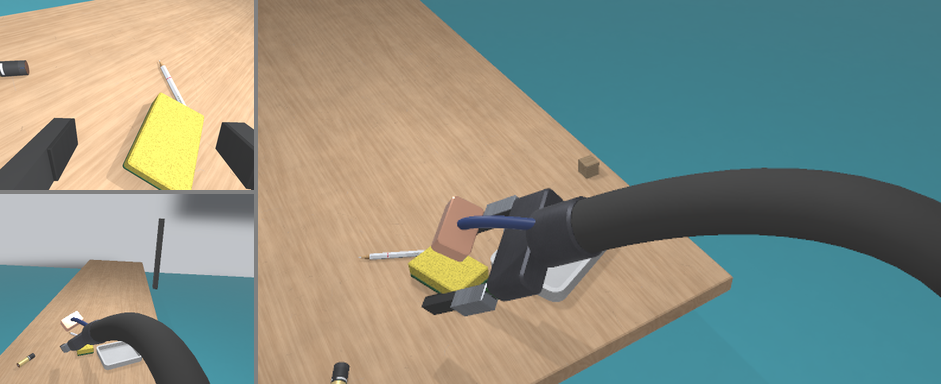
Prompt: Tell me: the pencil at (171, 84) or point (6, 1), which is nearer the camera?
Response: the pencil at (171, 84)

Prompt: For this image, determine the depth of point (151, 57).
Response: 264 millimetres

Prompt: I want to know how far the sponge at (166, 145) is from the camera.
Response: 150 millimetres

